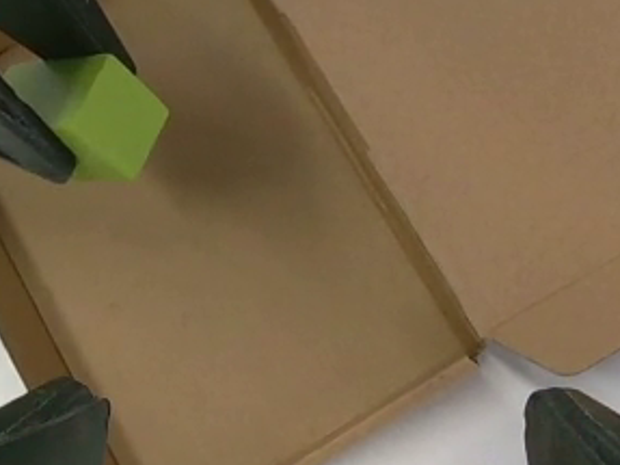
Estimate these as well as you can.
In terms of width, is the small green block at pixel (98,107) smaller than 1 centimetre?

no

In terms of the image's left and right, which way does the box at pixel (510,70) go to reach the small green block at pixel (98,107)?

left

